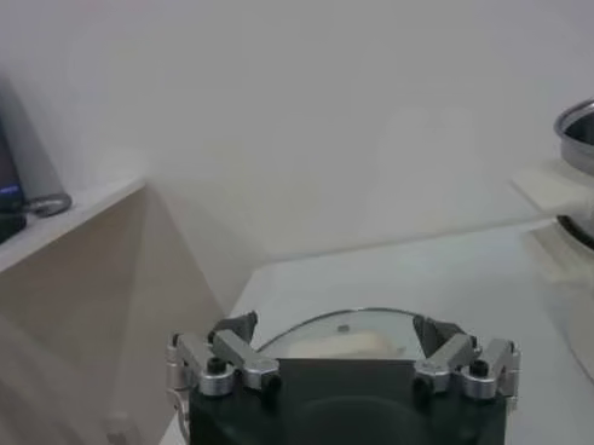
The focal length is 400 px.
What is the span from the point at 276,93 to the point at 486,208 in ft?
1.245

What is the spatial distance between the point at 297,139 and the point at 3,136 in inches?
20.94

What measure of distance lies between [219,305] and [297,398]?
2.230 feet

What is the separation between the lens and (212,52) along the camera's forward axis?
0.637 m

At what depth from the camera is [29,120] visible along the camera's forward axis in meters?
0.756

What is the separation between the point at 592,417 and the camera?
0.967ft

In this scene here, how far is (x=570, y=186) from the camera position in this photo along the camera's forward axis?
0.251 meters

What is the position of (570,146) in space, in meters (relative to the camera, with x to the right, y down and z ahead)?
(0.190, -0.052, 0.265)

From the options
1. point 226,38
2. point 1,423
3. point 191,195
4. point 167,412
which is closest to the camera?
point 226,38

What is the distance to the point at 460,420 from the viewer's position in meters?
0.127

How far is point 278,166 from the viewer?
0.673 m

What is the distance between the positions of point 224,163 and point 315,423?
60.4 centimetres

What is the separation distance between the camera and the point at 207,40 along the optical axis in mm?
633

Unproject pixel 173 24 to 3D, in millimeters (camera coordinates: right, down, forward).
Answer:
(-192, -309, 638)

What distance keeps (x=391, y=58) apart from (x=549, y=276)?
1.357ft

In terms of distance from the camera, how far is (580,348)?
324mm

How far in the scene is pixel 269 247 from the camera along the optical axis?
72.6 centimetres

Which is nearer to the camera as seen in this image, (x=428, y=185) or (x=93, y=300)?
(x=428, y=185)

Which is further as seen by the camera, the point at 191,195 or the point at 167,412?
the point at 167,412

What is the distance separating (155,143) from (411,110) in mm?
437

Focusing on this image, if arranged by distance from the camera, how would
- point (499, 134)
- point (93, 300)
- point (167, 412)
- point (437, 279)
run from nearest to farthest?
point (437, 279)
point (499, 134)
point (93, 300)
point (167, 412)

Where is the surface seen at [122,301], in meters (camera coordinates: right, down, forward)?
(-0.364, 0.166, 0.854)

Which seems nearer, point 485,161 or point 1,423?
point 485,161
